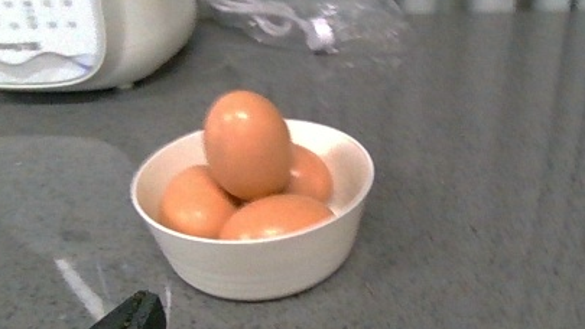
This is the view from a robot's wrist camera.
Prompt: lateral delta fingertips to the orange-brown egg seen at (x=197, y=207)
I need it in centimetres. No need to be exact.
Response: left: 8 centimetres

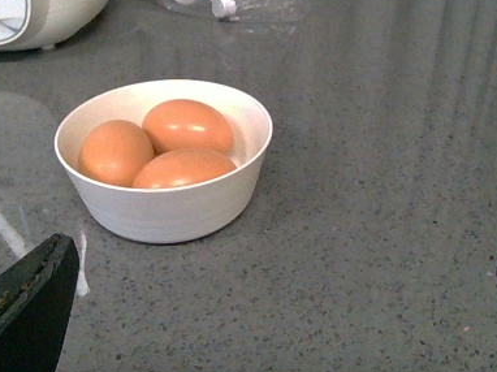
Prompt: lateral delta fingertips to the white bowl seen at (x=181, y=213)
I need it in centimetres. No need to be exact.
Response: left: 3 centimetres

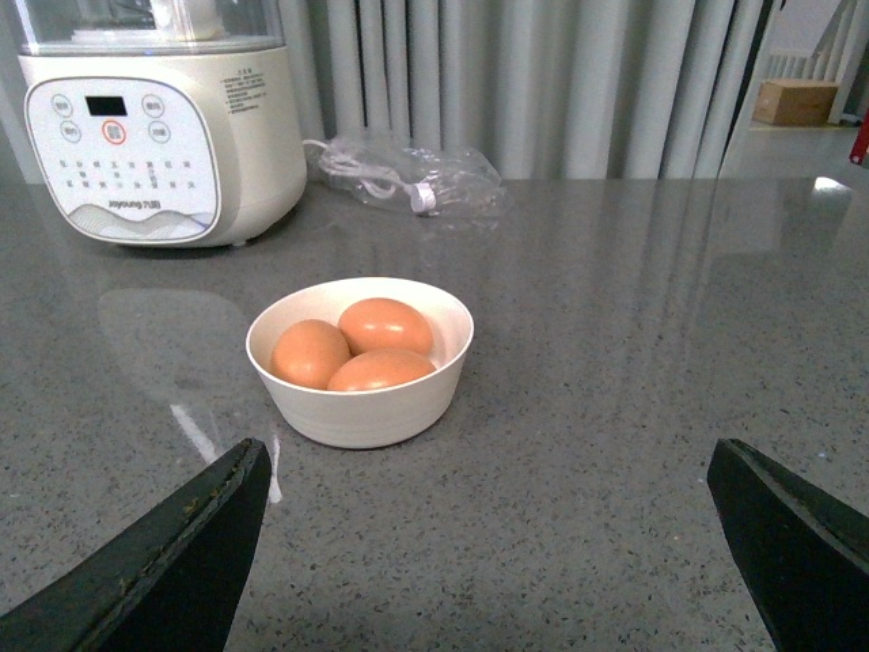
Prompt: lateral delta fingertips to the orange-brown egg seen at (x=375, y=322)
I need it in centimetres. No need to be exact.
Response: left: 4 centimetres

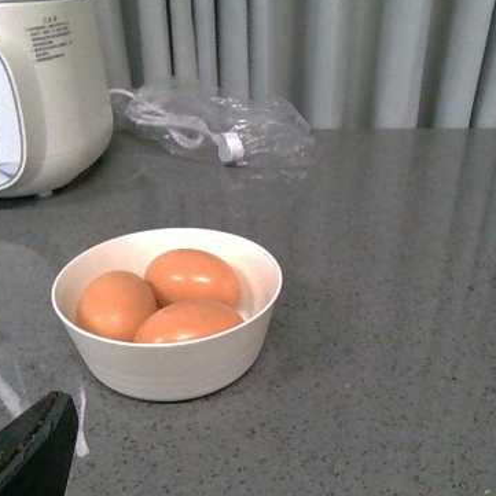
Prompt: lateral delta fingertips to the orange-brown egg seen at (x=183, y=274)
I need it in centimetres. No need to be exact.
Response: left: 4 centimetres

